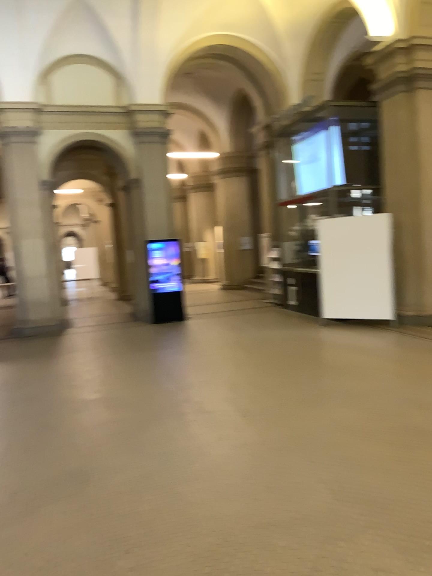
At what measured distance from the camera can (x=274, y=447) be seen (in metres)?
3.67

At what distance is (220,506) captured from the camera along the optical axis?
2914 millimetres

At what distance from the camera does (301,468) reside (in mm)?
3322

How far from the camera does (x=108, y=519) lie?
2865 millimetres

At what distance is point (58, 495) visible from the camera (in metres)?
3.21

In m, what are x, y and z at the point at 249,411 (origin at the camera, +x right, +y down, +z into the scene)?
(0.32, 1.20, 4.45)

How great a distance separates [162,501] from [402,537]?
1.40m

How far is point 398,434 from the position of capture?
3781mm

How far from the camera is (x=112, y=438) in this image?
408 centimetres

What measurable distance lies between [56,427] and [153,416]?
881 mm

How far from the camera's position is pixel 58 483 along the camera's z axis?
3369mm

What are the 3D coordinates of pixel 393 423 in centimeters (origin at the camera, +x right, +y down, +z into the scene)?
(148, 117, 400)

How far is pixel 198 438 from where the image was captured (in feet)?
12.9

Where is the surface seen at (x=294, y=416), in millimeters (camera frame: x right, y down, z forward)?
(705, 1190, 4262)
